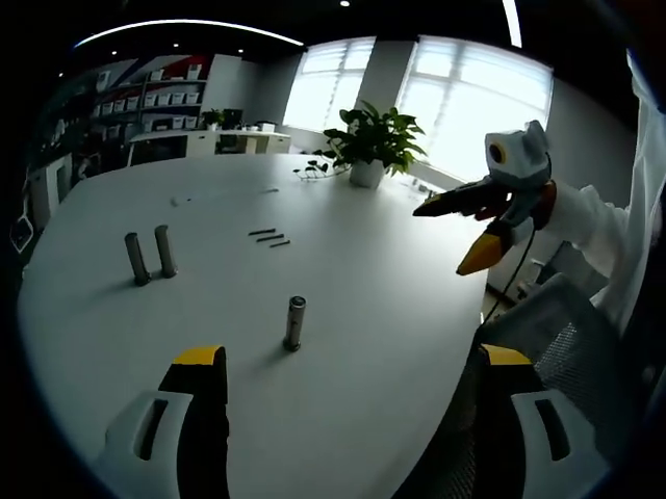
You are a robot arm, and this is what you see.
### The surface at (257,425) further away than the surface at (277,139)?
No

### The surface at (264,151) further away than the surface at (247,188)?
Yes

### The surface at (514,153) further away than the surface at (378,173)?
No

